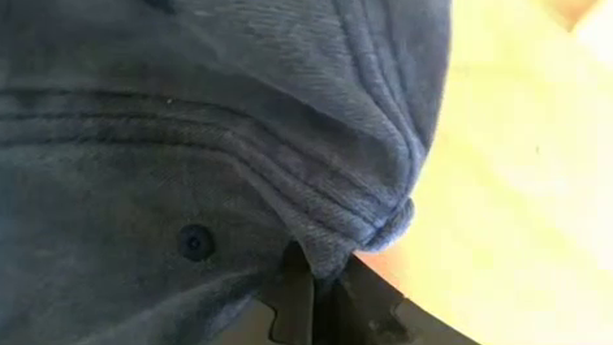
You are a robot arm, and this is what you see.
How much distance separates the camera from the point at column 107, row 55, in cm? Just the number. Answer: 13.1
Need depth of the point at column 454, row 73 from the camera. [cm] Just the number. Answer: 14.4
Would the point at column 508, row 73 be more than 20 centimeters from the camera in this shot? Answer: no
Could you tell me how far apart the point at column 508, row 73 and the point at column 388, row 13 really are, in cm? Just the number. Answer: 5.3
